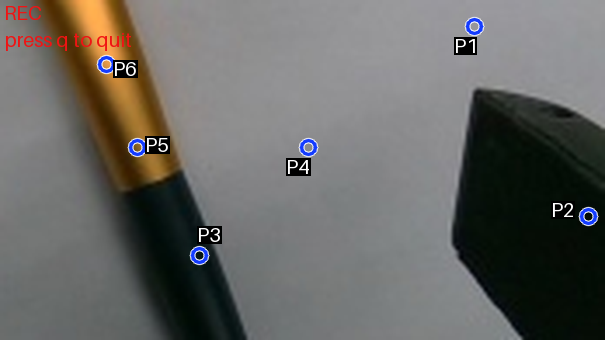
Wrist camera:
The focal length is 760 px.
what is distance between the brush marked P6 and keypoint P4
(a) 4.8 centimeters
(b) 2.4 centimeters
(a) 4.8 centimeters
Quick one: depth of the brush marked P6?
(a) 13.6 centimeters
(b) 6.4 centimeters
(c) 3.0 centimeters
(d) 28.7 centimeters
(a) 13.6 centimeters
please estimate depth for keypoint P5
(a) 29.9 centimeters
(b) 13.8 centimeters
(b) 13.8 centimeters
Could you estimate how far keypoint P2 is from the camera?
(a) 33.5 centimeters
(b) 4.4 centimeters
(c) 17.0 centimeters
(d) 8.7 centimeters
(d) 8.7 centimeters
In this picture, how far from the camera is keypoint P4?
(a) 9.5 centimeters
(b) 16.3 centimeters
(b) 16.3 centimeters
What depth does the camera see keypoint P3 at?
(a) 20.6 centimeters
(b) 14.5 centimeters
(b) 14.5 centimeters
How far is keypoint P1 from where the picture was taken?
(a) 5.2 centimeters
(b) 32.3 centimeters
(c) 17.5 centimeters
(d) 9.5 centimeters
(c) 17.5 centimeters
